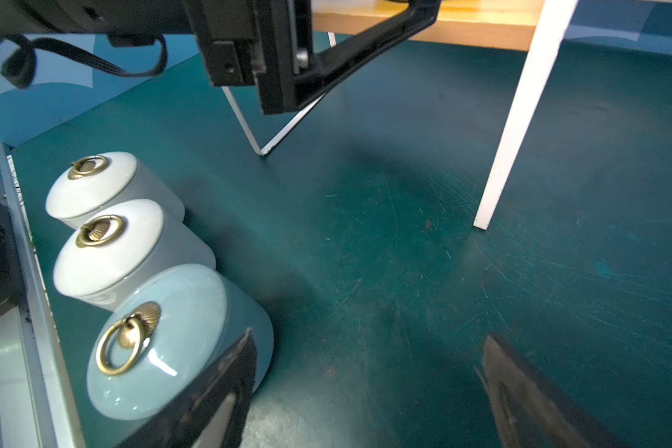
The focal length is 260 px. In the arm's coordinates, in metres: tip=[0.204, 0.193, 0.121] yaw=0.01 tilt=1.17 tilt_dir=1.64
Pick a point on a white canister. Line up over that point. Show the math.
White canister: pixel (107, 179)
Where the gripper would land: (383, 393)
Gap right in the image ≈ -0.237 m
Gap up in the image ≈ 0.138 m
Image right, in the arm's axes = (cos(yaw), sin(yaw)) = (cos(0.01), sin(0.01)) = (1.000, 0.010)
Image up, in the arm's axes = (-sin(yaw), cos(yaw)) = (-0.010, 1.000)
Move = gap right × image right + gap up × image up = -0.237 × (1.000, 0.010) + 0.138 × (-0.010, 1.000) = (-0.238, 0.136) m
New position = tip + move = (0.204, 0.193) + (-0.238, 0.136) = (-0.034, 0.329) m
Distance to move = √((-0.238)² + 0.136²) = 0.274 m
Lined up before the move (within 0.02 m)? 0.274 ≥ 0.02, so no
